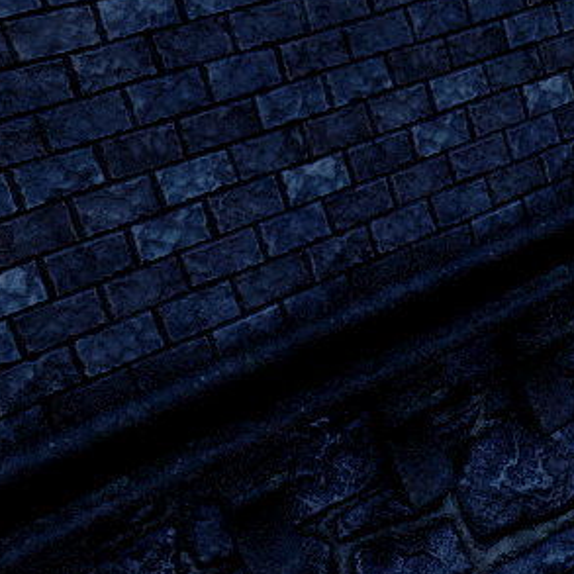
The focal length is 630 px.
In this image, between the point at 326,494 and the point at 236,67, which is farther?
the point at 326,494

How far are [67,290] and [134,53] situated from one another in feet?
3.44

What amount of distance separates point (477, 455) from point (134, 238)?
8.70 feet

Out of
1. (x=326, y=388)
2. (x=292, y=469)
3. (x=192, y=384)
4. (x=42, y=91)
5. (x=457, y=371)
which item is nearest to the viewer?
(x=42, y=91)

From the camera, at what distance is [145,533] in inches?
127

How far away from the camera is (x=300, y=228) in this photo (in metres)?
2.96

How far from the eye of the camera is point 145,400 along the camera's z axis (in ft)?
8.66

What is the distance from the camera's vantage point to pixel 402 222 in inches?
126

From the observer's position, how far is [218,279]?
280 cm

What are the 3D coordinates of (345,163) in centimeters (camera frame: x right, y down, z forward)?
(27, -60, 304)

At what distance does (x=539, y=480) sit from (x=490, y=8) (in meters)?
2.93

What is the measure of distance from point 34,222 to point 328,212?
1.35 metres

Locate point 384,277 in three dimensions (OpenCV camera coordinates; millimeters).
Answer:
(466, -57, 3165)

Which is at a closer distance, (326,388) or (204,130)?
(204,130)

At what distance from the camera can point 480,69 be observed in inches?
132

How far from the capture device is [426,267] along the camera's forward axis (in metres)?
3.27

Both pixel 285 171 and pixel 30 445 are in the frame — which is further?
pixel 285 171

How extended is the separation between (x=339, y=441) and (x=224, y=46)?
88.5 inches

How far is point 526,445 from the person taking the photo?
4269 mm

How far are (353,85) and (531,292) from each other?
1566 millimetres

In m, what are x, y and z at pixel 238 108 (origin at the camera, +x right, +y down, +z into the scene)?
(-0.23, -0.81, 2.79)

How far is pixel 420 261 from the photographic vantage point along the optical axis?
128 inches

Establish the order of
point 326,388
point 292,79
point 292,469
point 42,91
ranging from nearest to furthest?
1. point 42,91
2. point 292,79
3. point 326,388
4. point 292,469
